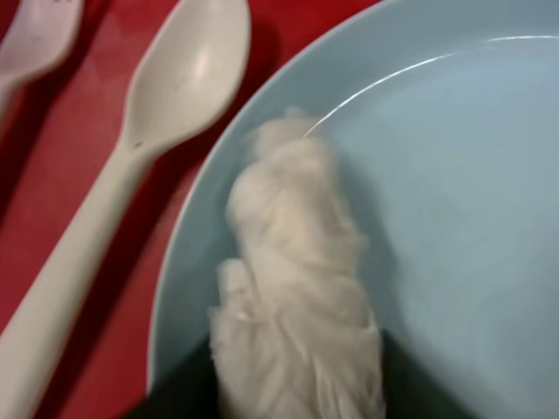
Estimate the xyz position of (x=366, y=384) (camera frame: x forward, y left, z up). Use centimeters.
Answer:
(7.7, -1.8, -3.6)

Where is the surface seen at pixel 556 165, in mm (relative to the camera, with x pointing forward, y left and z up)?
(98, -75, 12)

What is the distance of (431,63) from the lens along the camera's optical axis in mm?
102

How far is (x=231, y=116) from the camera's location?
4.63 inches

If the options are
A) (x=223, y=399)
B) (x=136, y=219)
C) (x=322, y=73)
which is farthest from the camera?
(x=136, y=219)

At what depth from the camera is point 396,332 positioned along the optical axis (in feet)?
0.330

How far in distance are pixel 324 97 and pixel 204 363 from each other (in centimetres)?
7.3

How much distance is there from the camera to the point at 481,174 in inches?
4.01

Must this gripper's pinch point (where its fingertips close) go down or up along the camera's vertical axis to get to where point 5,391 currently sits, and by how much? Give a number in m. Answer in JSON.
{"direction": "down", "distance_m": 0.020}

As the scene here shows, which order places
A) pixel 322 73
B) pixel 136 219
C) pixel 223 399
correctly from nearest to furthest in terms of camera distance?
pixel 223 399
pixel 322 73
pixel 136 219

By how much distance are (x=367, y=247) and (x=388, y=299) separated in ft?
0.050

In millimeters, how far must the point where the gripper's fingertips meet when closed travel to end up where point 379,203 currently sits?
45

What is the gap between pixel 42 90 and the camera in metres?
0.135

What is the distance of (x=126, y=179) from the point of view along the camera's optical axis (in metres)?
0.116

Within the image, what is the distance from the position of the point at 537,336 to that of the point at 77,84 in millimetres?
161

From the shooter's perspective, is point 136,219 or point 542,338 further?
point 136,219

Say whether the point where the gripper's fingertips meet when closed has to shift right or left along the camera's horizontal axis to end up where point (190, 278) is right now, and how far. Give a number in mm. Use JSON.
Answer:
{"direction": "left", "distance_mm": 27}

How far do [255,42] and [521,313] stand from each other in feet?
0.367

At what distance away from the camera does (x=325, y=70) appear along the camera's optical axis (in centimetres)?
9.9

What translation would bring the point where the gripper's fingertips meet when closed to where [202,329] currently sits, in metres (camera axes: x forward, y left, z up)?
(0.002, 0.024, 0.004)

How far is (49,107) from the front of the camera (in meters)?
0.134

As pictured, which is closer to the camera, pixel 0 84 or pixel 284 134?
pixel 284 134

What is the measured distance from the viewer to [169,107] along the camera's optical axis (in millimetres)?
117

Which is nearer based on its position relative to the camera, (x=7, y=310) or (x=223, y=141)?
(x=223, y=141)

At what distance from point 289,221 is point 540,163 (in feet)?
0.234

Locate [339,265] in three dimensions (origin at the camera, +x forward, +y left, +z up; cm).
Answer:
(8.7, -1.4, -1.3)
